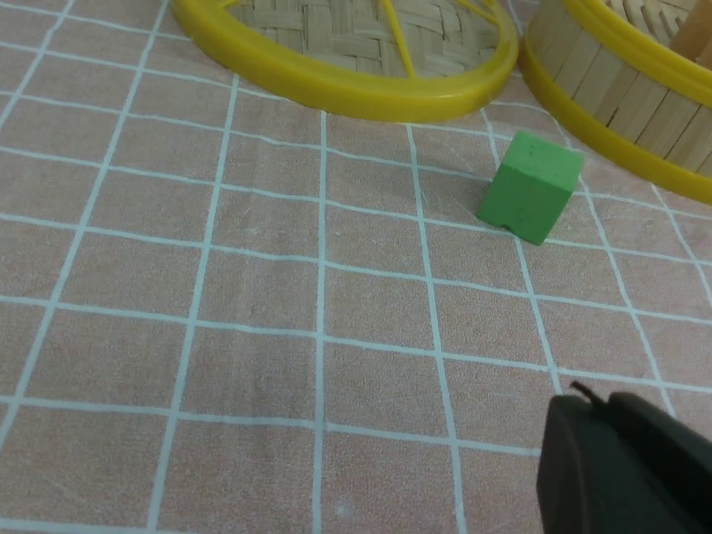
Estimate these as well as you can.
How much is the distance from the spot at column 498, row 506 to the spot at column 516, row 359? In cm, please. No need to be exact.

They're about 7 cm apart.

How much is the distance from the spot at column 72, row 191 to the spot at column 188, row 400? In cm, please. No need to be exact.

They're about 11 cm apart.

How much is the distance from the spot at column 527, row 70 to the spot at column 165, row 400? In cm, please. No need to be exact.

They're about 34 cm apart.

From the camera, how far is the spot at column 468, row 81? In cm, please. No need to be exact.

About 39 cm from the camera.

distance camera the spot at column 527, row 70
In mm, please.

It's roughly 446 mm from the lens.

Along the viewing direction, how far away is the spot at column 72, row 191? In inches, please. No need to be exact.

Estimated at 11 in.

